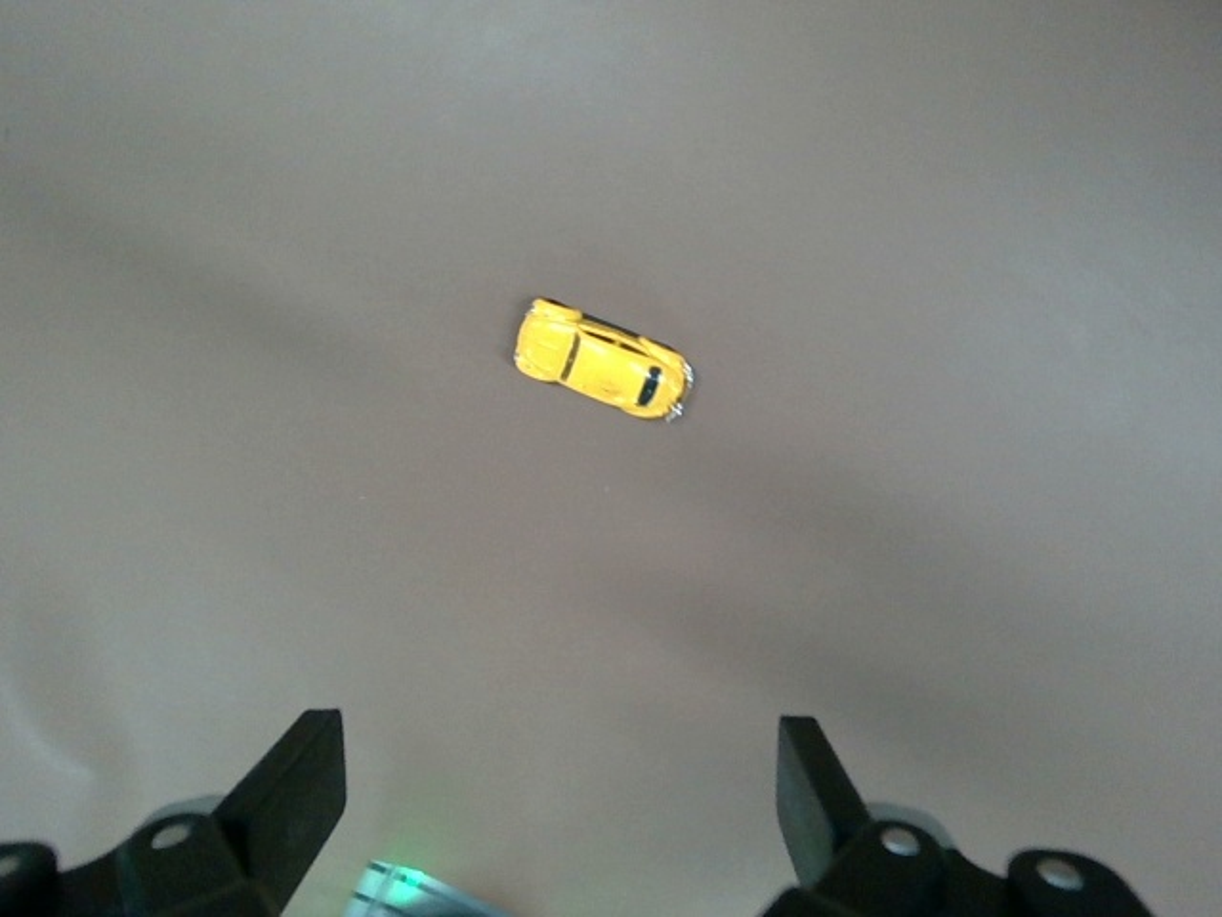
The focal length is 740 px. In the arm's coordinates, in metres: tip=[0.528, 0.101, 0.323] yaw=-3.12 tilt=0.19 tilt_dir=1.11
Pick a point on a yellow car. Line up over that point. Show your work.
Yellow car: at (569, 348)
Spot straight below the gripper: (637, 417)
Offset right in the image ≈ -0.039 m
Offset up in the image ≈ 0.044 m
Image right, in the arm's axes = (cos(yaw), sin(yaw)) = (cos(-3.12), sin(-3.12)) = (-1.000, -0.022)
Image up, in the arm's axes = (-sin(yaw), cos(yaw)) = (0.022, -1.000)
Move = offset right · image right + offset up · image up = -0.039 · (-1.000, -0.022) + 0.044 · (0.022, -1.000) = (0.040, -0.043) m
Target = tip + move = (0.528, 0.101) + (0.040, -0.043) = (0.568, 0.058) m
Distance to move = √(0.040² + (-0.043)²) = 0.059 m
Lined up already (within 0.02 m)? 0.059 ≥ 0.02, so no
